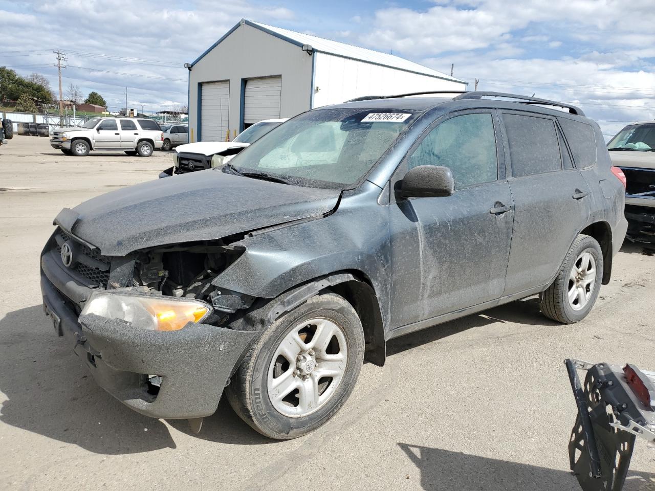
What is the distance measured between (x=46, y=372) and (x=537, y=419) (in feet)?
10.2

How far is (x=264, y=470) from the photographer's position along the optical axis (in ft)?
8.49

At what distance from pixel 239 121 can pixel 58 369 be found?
23.7m

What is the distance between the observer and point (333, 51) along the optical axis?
22344mm

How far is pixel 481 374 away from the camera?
371 cm

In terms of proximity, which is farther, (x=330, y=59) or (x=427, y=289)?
(x=330, y=59)

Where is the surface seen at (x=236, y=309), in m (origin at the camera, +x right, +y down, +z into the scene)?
(-0.44, 0.31, 2.49)

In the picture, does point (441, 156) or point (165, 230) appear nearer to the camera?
point (165, 230)

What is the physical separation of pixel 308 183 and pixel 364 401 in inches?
55.5

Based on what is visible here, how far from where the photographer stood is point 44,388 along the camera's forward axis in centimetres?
323

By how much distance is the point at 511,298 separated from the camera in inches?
160

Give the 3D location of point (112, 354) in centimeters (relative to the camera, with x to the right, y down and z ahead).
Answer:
(-96, 48, 233)

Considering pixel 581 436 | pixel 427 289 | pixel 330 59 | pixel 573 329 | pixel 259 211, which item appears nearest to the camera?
pixel 581 436

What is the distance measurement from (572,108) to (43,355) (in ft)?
15.9

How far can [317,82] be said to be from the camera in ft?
71.3

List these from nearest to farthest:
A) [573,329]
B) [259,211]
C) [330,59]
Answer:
[259,211], [573,329], [330,59]

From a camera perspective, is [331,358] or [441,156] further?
[441,156]

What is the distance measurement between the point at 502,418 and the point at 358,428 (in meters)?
0.89

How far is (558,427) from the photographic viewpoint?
10.1 ft

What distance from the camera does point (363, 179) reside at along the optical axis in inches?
123

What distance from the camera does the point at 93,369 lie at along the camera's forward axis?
101 inches

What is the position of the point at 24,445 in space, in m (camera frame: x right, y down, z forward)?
(-1.56, 1.03, 2.69)

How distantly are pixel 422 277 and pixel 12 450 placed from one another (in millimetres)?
2424
